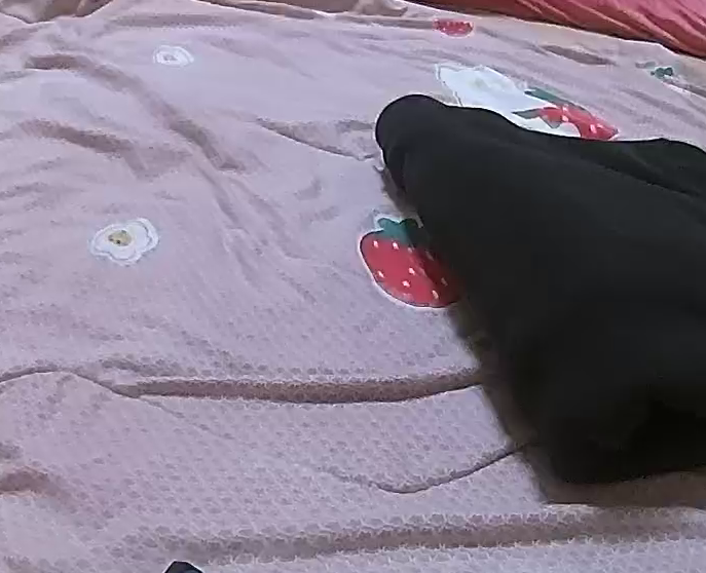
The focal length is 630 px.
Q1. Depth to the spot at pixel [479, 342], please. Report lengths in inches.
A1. About 10.2 in from the camera.

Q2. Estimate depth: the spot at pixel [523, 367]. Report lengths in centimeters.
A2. 21.1 cm or so.

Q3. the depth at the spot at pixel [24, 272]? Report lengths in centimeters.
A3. 26.0 cm.

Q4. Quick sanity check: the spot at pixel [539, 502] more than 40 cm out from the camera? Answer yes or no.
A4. No

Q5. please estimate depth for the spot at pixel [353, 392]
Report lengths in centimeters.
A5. Depth: 22.8 cm.

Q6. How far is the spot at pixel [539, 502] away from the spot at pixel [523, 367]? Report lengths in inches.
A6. It comes to 1.9 in.

